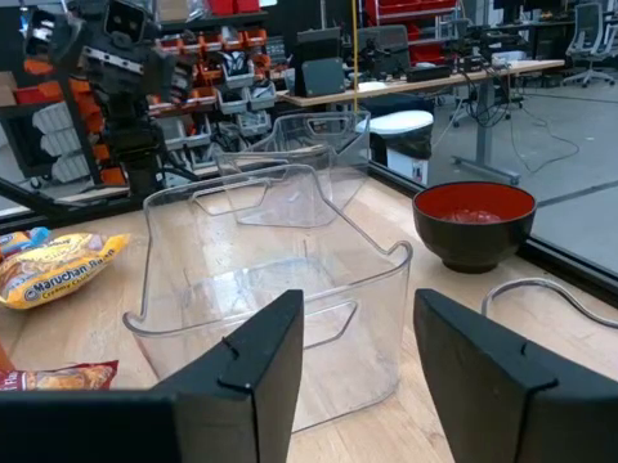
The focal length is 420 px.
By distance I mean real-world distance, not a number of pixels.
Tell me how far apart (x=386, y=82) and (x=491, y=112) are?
0.857m

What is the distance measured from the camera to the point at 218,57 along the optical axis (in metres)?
2.087

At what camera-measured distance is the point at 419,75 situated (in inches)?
95.40

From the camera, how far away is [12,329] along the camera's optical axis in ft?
1.379

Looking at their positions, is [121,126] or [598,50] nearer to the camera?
[121,126]

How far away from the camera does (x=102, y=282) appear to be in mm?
491

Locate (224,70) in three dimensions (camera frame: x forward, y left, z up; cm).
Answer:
(209.3, 42.1, 81.0)

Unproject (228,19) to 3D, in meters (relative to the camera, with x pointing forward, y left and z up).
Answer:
(2.063, 0.397, 1.049)

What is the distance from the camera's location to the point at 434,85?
7.663 feet

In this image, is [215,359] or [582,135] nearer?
[215,359]

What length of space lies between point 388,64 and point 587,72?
3891 mm

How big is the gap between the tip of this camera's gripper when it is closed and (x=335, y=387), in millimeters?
177

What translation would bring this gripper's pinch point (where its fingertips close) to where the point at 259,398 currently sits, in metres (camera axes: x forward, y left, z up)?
(-0.049, 0.020, -0.005)

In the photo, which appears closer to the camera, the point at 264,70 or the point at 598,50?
the point at 264,70

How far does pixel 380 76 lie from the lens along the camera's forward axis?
2.680 meters

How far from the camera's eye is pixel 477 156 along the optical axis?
9.813 ft

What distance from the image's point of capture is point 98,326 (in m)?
0.408

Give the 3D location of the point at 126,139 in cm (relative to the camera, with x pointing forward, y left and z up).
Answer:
(65.1, 28.3, 14.3)

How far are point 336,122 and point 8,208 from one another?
603 mm

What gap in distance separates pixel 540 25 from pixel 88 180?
5180 mm

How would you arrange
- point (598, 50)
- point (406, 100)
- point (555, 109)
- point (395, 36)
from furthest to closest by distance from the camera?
point (598, 50) > point (555, 109) > point (395, 36) > point (406, 100)

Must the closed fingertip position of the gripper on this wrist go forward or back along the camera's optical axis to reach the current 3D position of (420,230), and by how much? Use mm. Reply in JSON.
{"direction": "forward", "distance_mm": 299}

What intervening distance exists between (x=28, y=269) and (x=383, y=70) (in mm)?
2660

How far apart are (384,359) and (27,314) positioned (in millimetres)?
391

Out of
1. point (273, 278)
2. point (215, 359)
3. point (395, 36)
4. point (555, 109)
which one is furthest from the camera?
point (555, 109)

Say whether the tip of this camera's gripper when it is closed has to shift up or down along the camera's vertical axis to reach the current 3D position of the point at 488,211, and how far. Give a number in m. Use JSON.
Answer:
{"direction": "up", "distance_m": 0.040}

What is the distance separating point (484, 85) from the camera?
101.93 inches
